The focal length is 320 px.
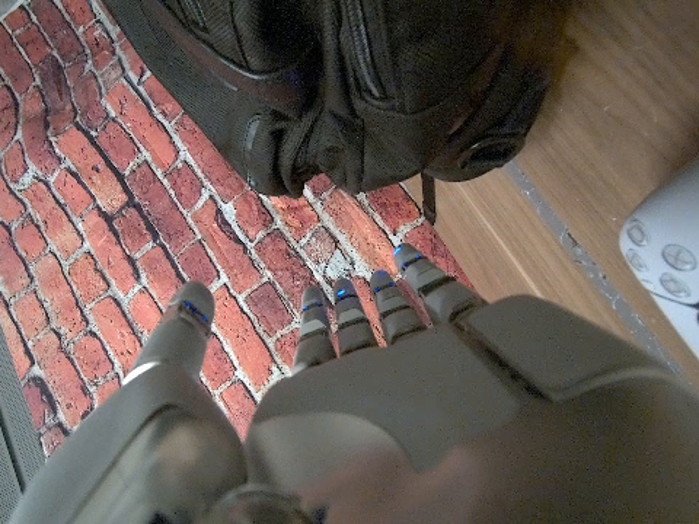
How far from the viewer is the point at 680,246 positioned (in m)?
0.140

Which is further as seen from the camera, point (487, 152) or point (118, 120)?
point (118, 120)

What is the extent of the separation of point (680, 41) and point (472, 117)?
7.7 centimetres

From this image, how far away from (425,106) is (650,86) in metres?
0.109

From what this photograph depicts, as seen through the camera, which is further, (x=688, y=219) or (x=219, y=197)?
(x=219, y=197)

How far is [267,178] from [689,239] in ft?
0.722

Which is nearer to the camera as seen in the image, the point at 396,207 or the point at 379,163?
the point at 379,163

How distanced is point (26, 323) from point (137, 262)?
0.265 meters

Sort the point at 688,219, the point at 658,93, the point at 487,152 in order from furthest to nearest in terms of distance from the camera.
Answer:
1. the point at 487,152
2. the point at 658,93
3. the point at 688,219

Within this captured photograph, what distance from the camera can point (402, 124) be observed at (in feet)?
0.491

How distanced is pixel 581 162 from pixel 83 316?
77.8 centimetres

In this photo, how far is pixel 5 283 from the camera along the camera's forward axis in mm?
601

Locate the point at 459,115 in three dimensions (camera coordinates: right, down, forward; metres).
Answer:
(0.050, -0.063, 0.162)

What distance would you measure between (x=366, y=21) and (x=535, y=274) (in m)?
0.312

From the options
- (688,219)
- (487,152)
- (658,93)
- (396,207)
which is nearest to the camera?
(688,219)

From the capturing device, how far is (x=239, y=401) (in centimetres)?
54.6

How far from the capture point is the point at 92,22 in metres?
0.722

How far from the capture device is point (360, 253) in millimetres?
563

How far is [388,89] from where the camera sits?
13.3 cm

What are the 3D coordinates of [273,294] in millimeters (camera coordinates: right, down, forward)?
(-140, 54, 566)

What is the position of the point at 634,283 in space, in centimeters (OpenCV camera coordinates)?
(19.0, 1.4, 24.4)

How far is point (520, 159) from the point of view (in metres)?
0.272

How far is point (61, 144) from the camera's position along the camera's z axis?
60.6 cm
